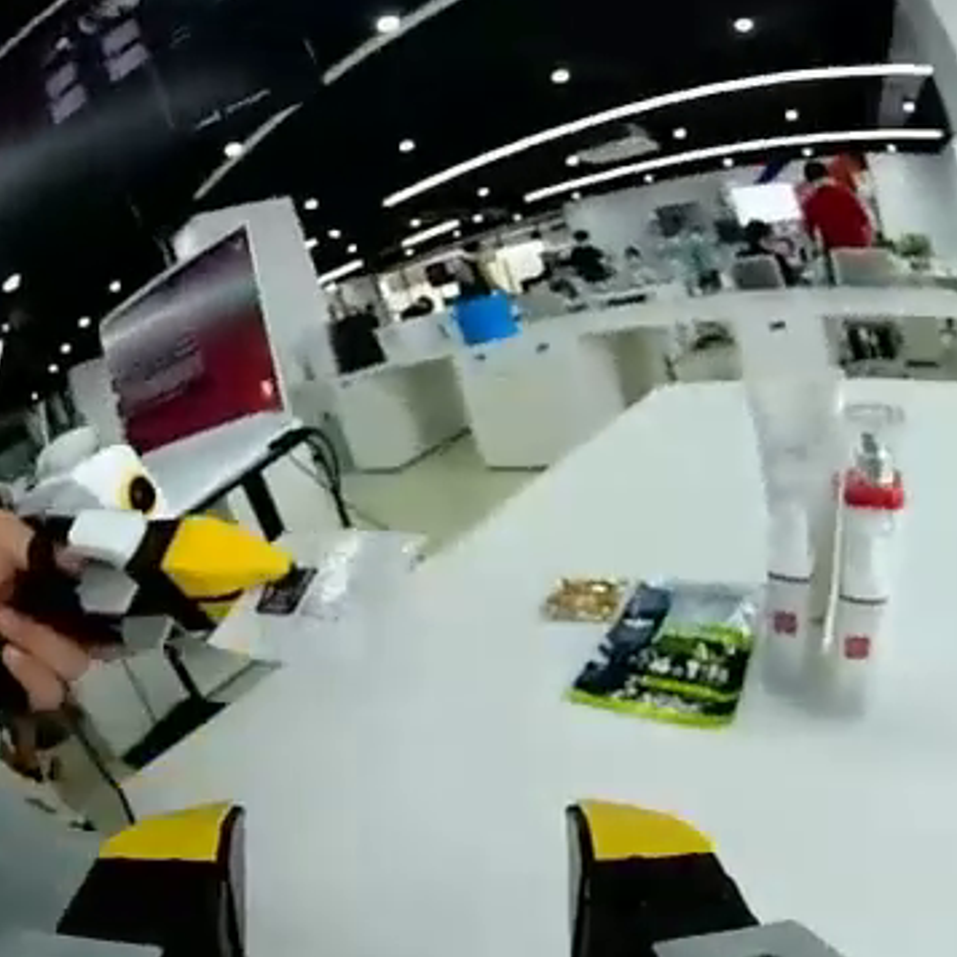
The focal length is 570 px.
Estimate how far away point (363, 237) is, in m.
4.540
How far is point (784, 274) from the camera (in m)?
2.867
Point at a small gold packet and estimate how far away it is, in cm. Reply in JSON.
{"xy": [585, 601], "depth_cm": 45.9}
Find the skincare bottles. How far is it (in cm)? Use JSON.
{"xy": [867, 569], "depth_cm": 21.9}
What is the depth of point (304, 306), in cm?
413.9
